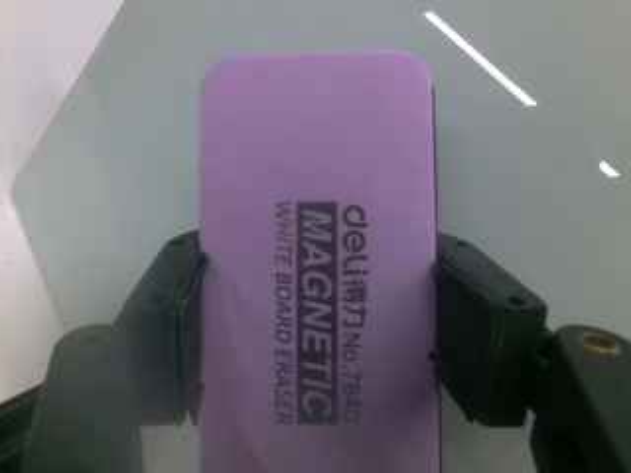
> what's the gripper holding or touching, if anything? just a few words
a purple whiteboard eraser
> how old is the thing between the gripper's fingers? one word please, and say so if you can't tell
unknown
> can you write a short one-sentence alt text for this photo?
a purple magnetic whiteboard eraser sits between two dark gripper fingers above a grey surface.
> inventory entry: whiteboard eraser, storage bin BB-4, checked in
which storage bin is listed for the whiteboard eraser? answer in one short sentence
it's listed in storage bin BB-4.
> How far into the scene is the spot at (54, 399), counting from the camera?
5.3 cm
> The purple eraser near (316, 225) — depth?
8.6 cm
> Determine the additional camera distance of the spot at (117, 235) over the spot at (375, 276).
8.4 cm
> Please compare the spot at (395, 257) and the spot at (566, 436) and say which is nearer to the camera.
the spot at (566, 436)
